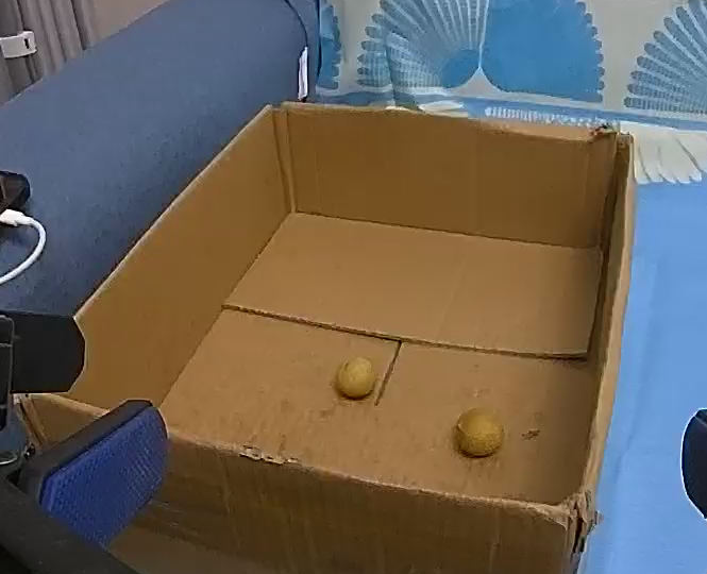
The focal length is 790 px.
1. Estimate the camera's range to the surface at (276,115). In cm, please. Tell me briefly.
The depth is 61.3 cm.
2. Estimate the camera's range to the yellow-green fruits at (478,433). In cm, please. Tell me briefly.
The depth is 43.4 cm.
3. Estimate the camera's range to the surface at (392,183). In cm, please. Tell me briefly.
The depth is 61.7 cm.
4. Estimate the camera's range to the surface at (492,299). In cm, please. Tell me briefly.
The depth is 55.6 cm.
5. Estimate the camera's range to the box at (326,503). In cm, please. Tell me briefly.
The depth is 32.7 cm.
